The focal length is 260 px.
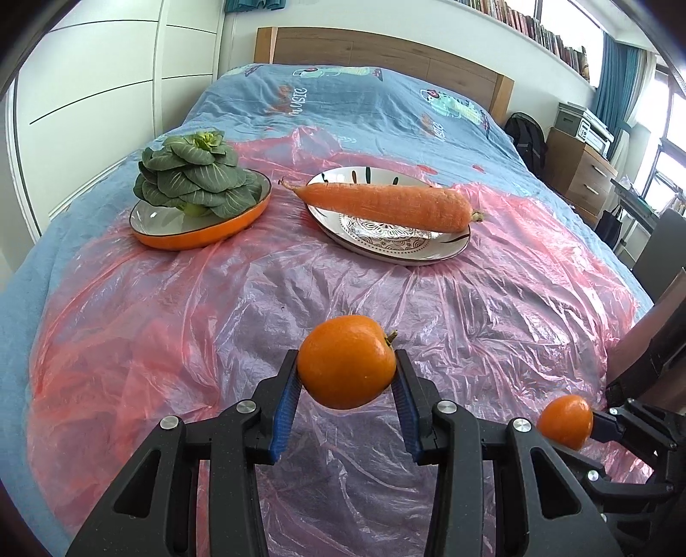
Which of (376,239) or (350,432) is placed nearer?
(350,432)

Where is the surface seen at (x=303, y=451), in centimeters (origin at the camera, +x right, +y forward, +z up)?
(-2.1, 11.5, -8.3)

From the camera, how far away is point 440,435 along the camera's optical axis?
0.067 m

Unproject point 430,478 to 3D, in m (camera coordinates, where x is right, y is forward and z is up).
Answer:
(0.046, 0.109, -0.102)

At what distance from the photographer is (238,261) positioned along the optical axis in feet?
0.644

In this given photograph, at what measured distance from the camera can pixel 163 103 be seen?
0.741m

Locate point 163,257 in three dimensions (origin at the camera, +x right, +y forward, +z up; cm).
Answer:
(-16.2, 19.5, 2.8)

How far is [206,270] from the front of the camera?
185 millimetres

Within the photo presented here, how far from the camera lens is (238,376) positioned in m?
0.136

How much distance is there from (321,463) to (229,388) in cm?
6.4

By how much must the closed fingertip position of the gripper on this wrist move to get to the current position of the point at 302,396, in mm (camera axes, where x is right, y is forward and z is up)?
(-23, 8, -26)

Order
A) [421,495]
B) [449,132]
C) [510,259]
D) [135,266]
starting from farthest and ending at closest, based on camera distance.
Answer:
[449,132] → [510,259] → [135,266] → [421,495]

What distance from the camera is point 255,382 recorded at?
13.5 cm

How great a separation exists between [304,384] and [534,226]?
0.467 m

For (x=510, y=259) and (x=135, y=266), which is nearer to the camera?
(x=135, y=266)

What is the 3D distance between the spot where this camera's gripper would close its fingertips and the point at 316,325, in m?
0.045

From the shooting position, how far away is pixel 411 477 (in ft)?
0.359

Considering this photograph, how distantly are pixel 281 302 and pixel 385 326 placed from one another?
7.3cm

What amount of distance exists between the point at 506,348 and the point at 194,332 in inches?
8.79

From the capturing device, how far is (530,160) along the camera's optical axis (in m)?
1.196

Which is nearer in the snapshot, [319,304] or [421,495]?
[421,495]

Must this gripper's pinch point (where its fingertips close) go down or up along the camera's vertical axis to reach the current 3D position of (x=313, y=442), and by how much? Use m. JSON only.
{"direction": "down", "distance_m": 0.046}

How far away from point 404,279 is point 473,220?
14.2 centimetres

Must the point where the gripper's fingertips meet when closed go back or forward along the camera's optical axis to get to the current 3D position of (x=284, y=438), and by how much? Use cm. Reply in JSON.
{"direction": "back", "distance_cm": 5.4}

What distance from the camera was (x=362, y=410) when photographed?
0.441ft

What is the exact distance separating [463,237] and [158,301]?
11.59 inches

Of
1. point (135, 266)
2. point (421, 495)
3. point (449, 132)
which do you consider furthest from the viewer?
point (449, 132)
